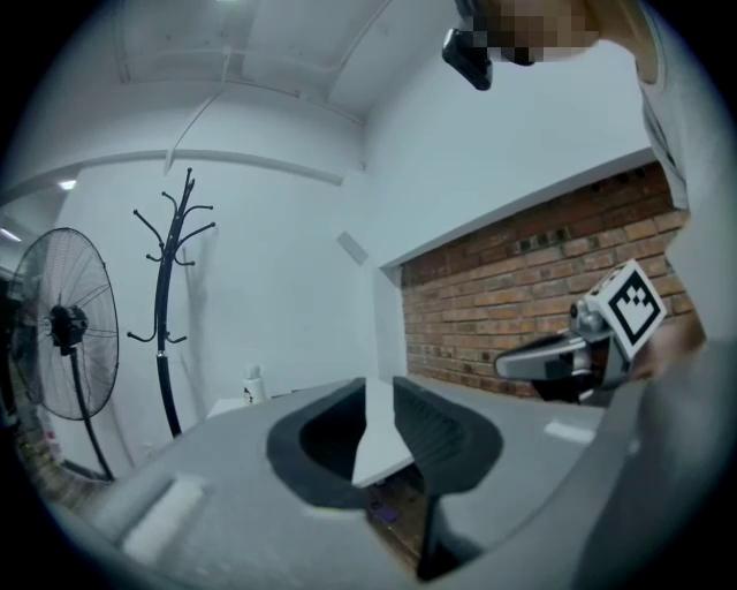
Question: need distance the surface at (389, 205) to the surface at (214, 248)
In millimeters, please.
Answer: 984

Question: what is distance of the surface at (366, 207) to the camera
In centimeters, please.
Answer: 107.6

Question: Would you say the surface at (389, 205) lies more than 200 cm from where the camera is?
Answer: no

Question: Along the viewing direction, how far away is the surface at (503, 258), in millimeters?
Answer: 560

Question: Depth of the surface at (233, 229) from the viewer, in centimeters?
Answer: 75.9

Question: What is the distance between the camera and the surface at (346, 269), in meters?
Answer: 1.088

